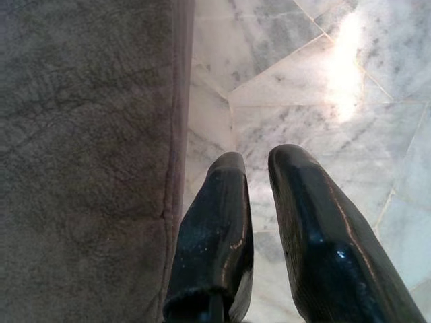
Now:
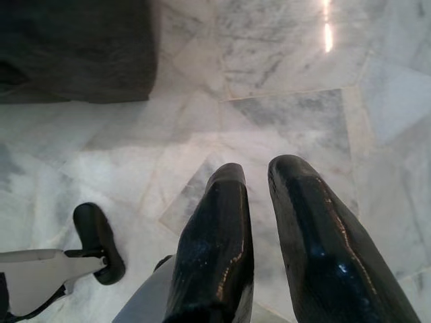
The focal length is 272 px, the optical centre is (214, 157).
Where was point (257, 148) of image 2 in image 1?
[266, 291]
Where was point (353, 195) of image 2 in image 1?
out of view
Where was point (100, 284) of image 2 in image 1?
out of view
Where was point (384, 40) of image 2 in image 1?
[408, 185]
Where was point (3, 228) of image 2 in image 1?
out of view
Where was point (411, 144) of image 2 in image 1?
out of view
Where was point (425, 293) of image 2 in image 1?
out of view
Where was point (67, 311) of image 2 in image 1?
out of view
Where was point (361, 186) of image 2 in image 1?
out of view
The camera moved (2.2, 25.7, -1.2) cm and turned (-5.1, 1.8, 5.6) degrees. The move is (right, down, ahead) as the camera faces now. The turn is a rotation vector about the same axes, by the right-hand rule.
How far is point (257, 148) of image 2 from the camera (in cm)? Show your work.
In image 1: (266, 291)
Lens distortion: small
Corrected for the turn = (266, 291) rotated by (5.1, -1.8, -5.6) degrees = (267, 256)
Parallax in y = 256 − 148 = 108 px
Pixels from centre = 256 − 157 = 99 px
Depth = (focal length × move down − pixels from centre × move ahead) / parallax = (272 × 25.7 − 99 × (-1.2)) / 108 = (6990.4 − (-118.8)) / 108 = 7109.2 / 108 = 65.8 cm
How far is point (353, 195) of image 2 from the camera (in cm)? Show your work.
In image 1: out of view, so can't triangulate
Estimated depth ≈ 65.2 cm
